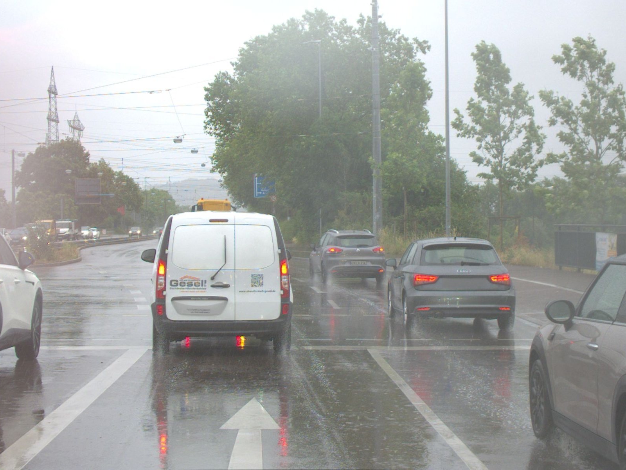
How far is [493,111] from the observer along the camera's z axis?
48282 mm

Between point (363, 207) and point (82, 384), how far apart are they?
206 ft

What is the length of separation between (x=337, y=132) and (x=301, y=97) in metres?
4.72

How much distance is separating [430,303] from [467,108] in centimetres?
3062

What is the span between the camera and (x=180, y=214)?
52.3 feet

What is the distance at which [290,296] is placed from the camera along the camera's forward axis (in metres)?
16.1

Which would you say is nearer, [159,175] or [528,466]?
[528,466]

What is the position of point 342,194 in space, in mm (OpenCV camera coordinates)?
(1670, -2319, 77205)

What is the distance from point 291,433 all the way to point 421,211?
53002mm

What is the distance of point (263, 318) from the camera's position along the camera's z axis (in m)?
16.1

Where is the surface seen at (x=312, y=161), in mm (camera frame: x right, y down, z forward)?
(-53, -4174, 77109)

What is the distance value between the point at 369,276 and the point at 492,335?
52.7ft

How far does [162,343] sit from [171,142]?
237cm

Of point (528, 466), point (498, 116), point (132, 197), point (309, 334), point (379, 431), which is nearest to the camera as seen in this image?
point (528, 466)

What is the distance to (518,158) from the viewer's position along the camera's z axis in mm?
49232

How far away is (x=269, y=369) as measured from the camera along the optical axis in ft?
52.2

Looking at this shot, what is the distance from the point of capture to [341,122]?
251ft

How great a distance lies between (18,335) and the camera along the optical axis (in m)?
12.8

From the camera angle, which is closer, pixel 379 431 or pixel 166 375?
pixel 379 431

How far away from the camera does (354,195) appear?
71163mm

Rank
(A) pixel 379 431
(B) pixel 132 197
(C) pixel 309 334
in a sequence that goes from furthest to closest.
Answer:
1. (C) pixel 309 334
2. (B) pixel 132 197
3. (A) pixel 379 431

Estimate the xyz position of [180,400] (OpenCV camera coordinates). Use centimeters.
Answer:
(-158, 196, 1599)
